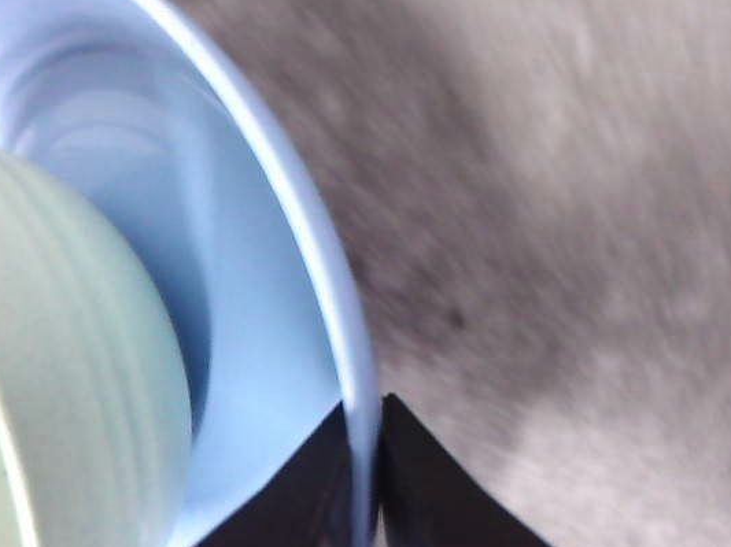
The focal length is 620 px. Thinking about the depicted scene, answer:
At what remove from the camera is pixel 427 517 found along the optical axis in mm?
78

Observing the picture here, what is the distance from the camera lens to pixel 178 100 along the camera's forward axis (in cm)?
15.7

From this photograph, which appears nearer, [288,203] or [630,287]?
[630,287]

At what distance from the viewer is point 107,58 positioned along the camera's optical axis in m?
0.162

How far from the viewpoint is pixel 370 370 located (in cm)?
11.5

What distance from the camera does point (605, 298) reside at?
0.374 ft

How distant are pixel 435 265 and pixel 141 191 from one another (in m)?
0.093

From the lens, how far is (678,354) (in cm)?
10.9

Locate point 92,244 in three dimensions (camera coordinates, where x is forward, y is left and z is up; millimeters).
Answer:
(139, 61, 6)

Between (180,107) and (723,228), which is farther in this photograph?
(180,107)

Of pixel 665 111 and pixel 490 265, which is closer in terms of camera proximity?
pixel 665 111

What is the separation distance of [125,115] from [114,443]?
95 millimetres

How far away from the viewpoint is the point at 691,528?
0.373 feet

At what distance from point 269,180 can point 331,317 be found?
0.037 meters

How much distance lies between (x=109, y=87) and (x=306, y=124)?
0.066 m

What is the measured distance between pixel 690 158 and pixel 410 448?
0.066m

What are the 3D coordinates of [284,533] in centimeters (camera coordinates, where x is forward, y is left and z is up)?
(7.5, 1.0, -3.2)

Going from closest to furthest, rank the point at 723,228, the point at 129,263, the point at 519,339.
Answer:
the point at 723,228 → the point at 519,339 → the point at 129,263

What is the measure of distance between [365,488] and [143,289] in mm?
78

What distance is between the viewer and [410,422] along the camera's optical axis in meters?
0.107

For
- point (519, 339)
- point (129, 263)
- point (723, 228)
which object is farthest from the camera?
point (129, 263)

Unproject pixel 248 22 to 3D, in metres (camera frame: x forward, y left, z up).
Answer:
(0.144, 0.027, 0.058)

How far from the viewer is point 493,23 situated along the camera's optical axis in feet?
0.377
